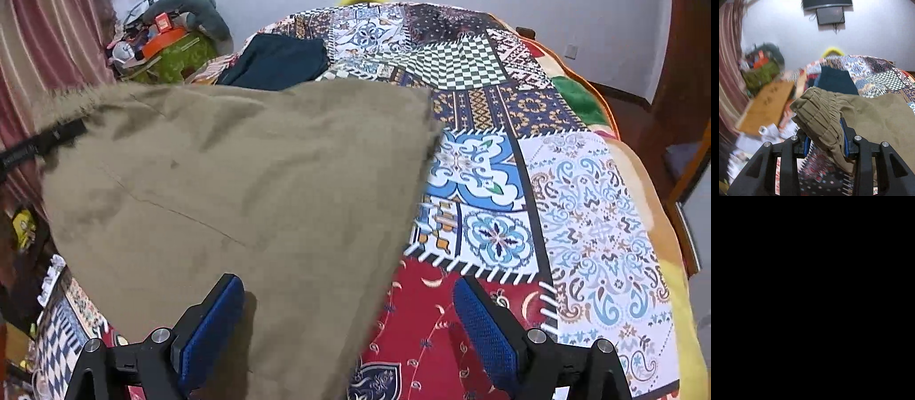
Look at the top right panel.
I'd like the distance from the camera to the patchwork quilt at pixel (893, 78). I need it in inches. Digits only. 17.8
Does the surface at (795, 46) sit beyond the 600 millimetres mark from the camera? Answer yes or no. Yes
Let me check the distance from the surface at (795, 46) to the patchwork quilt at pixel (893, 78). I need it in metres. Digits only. 1.440
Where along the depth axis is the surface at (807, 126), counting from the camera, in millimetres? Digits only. 79
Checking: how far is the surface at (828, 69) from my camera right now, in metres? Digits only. 0.547
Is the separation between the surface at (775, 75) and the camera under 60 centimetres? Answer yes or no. No
